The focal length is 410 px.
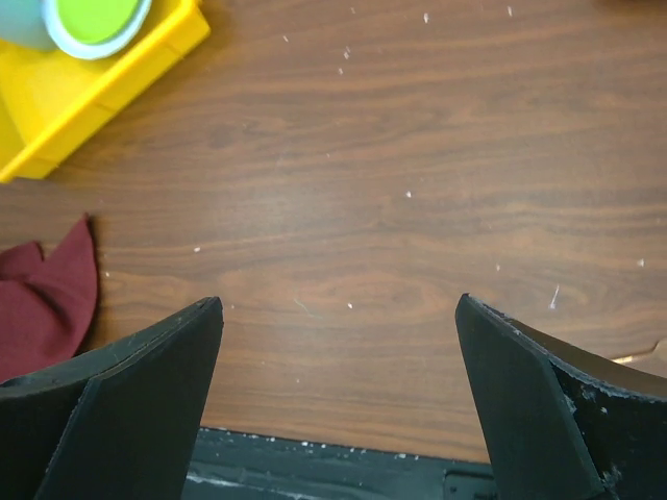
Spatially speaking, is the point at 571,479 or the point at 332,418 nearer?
the point at 571,479

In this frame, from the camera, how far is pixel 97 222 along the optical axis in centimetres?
57.6

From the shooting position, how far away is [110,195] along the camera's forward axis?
0.57 meters

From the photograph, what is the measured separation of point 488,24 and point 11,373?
725 mm

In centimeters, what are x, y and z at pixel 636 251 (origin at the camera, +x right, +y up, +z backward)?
(28.2, 0.5, -38.8)

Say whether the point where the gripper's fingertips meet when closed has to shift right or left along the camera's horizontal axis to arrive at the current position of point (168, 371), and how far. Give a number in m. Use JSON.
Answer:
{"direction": "left", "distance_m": 0.043}

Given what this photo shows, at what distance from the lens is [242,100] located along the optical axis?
0.51 meters

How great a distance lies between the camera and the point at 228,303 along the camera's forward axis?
514 mm

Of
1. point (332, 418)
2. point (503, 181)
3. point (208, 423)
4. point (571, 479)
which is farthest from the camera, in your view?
point (208, 423)

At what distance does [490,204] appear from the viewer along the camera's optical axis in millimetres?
426

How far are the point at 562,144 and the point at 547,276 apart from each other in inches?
5.25

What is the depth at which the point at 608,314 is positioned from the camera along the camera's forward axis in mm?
395

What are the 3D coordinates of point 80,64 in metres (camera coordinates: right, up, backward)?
(-0.376, 0.277, -0.582)

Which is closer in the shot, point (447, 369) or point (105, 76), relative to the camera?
point (447, 369)

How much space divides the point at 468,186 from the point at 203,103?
34.9 centimetres

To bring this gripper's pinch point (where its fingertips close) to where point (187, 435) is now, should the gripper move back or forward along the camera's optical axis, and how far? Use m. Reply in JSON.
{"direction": "back", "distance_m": 0.032}

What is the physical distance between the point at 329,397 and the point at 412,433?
10.0cm

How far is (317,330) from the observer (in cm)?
48.0

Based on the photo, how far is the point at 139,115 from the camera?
55.7 centimetres

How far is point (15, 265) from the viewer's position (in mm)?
608

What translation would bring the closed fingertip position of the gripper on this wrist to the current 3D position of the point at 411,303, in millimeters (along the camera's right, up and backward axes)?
(77, -33, -299)

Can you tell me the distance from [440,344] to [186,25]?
47.4 centimetres

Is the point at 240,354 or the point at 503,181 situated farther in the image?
the point at 240,354

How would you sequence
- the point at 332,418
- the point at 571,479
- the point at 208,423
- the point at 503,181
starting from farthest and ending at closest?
the point at 208,423 → the point at 332,418 → the point at 503,181 → the point at 571,479

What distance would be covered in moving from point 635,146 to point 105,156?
0.64 metres

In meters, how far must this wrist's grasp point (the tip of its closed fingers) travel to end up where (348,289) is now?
0.32

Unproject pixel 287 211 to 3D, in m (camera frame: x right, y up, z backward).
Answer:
(-0.066, 0.053, -0.492)
